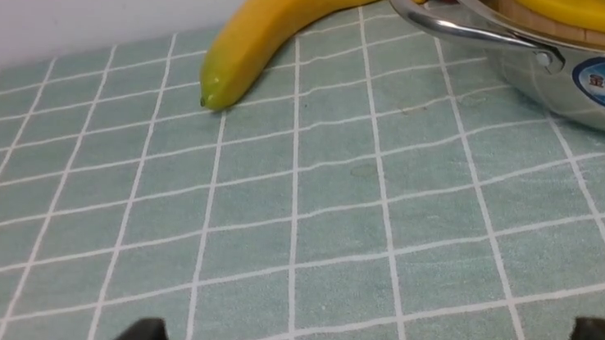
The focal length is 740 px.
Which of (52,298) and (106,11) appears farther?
(106,11)

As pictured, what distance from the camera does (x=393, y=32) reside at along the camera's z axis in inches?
19.23

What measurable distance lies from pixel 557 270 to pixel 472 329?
0.045 metres

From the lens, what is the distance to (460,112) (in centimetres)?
40.3

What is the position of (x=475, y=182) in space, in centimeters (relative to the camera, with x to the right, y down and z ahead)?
(8.4, 0.6, 35.5)

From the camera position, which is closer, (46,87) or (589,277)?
(589,277)

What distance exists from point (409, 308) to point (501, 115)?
138 millimetres

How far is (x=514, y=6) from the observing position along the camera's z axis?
1.168 ft

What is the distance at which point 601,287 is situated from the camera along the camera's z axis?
11.31 inches

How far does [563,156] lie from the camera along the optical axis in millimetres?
353

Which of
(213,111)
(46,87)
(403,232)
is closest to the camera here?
(403,232)

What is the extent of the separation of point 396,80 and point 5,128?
26.1 centimetres

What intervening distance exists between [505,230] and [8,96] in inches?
14.79

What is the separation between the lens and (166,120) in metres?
0.469

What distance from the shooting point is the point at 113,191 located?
421 millimetres

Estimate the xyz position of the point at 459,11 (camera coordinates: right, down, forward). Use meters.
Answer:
(0.084, -0.086, 0.396)

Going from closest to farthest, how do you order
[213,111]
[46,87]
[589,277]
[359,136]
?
[589,277], [359,136], [213,111], [46,87]

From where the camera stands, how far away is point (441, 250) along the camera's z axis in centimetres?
32.5

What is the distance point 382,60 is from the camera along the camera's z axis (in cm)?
46.6

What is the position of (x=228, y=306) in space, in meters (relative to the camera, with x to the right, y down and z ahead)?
(-0.033, 0.061, 0.329)

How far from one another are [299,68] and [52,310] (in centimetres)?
21.5

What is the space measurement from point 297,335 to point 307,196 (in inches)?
3.52

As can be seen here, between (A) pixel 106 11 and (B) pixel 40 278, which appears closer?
(B) pixel 40 278
